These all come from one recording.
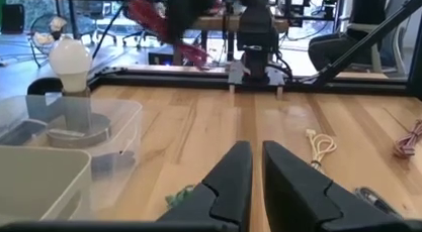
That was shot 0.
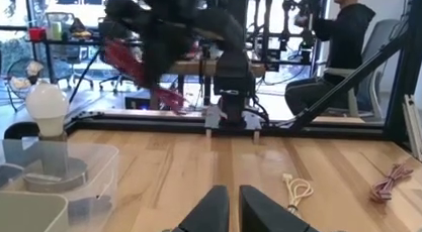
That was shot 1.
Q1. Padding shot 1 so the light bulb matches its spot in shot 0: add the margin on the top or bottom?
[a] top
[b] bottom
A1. [b]

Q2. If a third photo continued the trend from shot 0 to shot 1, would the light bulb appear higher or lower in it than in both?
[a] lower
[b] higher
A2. [a]

